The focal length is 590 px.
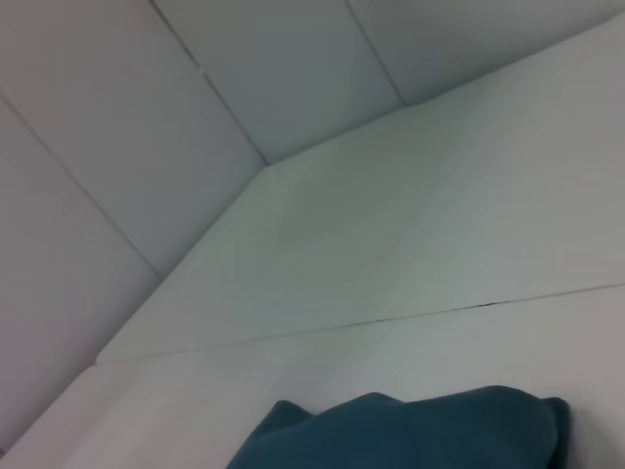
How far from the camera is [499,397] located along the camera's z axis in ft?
1.23

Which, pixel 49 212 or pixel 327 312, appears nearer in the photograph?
pixel 327 312

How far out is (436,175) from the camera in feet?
2.51

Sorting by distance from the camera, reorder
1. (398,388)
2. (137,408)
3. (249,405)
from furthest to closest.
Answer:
(137,408), (249,405), (398,388)

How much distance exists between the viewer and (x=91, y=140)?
1.06 metres

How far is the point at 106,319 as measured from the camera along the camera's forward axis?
3.432 ft

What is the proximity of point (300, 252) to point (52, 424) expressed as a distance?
43.2 centimetres

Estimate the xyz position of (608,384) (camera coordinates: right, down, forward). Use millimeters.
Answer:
(179, 91, 367)

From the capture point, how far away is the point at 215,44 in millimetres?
1187

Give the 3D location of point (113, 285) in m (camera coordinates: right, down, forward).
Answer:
(-0.364, 0.087, 1.062)

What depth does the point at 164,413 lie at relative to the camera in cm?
67.8

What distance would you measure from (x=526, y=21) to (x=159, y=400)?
733 millimetres

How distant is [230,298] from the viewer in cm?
83.9

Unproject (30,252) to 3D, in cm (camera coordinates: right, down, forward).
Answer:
(-46.5, 2.5, 96.8)

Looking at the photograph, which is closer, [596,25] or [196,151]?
[596,25]

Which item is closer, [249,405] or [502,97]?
[249,405]

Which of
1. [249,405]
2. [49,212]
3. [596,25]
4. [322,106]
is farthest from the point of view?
[322,106]

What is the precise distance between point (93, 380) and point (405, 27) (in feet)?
2.43

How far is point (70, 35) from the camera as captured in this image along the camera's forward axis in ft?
3.46

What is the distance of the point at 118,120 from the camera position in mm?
1107

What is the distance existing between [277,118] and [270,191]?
0.17m

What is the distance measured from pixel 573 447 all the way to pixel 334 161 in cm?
78.0

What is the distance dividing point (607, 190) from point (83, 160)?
85.3cm
